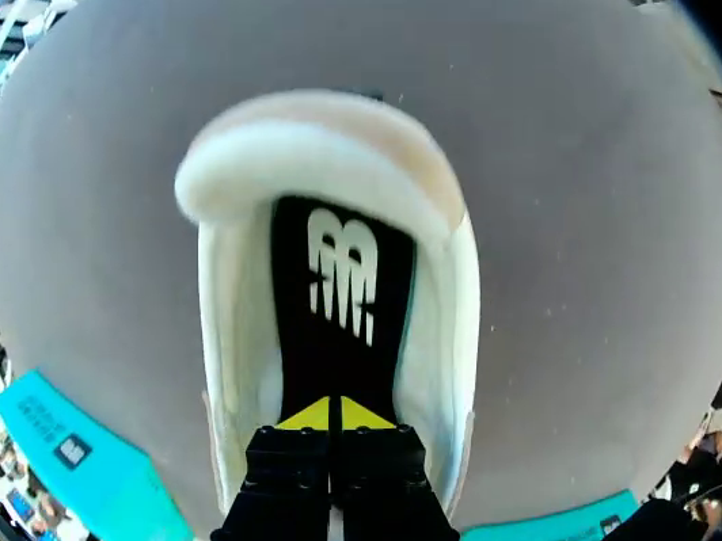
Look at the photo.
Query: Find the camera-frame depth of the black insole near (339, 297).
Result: 12.0cm.
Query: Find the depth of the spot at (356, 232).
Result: 11.0cm.
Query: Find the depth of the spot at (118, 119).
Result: 14.3cm.
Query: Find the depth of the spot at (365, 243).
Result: 11.1cm.
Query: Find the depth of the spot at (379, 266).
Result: 11.3cm.
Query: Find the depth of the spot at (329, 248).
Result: 11.5cm.
